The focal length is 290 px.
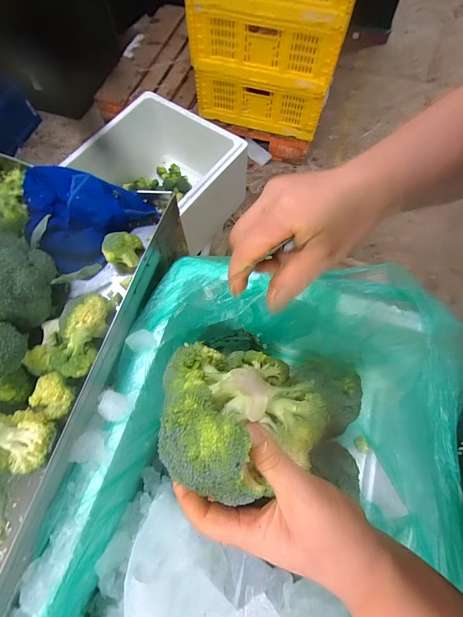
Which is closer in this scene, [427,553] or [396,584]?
[396,584]

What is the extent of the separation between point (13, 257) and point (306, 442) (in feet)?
1.151

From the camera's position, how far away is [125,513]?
39.5 centimetres

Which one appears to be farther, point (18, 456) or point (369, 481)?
point (369, 481)

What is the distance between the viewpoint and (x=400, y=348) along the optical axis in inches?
15.91

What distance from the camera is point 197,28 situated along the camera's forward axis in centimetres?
138.6

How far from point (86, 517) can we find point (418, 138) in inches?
17.97

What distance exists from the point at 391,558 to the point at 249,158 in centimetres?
184.4

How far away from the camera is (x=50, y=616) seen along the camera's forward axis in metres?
0.268

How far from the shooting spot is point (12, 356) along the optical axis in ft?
0.926

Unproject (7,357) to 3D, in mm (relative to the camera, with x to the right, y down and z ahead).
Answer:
(-217, 48, 278)

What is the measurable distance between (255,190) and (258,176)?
0.087 metres

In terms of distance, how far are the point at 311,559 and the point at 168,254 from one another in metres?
0.373

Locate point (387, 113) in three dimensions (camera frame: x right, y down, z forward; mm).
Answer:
(1112, -1393, 2041)

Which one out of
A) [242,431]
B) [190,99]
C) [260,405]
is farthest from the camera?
[190,99]

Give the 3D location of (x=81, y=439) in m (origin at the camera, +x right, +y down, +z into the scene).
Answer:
(-0.159, 0.139, 0.302)

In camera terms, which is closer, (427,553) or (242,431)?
(242,431)

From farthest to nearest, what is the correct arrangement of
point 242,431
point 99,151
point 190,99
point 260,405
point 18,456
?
point 190,99 > point 99,151 > point 18,456 > point 260,405 > point 242,431

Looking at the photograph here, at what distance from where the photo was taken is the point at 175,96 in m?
1.963

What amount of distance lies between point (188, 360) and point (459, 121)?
10.87 inches

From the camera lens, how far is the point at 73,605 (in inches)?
12.04

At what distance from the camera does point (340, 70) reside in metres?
2.172

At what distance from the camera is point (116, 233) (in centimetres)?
36.9
